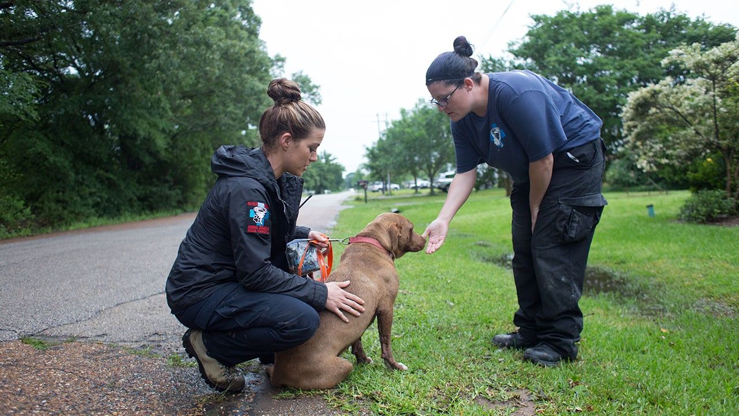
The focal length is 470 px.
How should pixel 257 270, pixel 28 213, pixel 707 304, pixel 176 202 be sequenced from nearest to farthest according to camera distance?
pixel 257 270 < pixel 707 304 < pixel 28 213 < pixel 176 202

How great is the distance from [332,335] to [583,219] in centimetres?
198

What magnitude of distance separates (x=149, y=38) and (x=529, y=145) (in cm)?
1388

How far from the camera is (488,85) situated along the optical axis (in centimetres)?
344

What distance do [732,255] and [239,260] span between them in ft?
27.5

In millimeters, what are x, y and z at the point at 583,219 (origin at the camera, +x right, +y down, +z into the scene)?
(1558, 86, 3432)

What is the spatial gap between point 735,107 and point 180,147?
68.4 feet

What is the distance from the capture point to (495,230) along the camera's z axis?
45.2 ft

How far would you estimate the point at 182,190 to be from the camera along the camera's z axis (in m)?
23.9

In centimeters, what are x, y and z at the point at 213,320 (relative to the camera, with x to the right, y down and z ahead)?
(-92, 67, 281)

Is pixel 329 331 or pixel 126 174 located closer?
pixel 329 331

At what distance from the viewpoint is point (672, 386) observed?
3.17 meters

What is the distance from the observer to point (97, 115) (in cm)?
1661

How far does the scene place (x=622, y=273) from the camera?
26.0 ft

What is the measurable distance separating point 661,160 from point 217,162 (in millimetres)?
13037

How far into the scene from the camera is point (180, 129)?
22188 millimetres

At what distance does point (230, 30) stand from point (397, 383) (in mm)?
22659

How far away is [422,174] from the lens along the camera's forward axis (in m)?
69.2

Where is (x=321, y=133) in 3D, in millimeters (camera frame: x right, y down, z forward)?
(-318, -494, 3121)

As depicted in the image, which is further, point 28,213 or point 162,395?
point 28,213

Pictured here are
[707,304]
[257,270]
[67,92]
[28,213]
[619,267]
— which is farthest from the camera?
[67,92]

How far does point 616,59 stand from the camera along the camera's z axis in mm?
29062

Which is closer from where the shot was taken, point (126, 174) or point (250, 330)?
point (250, 330)
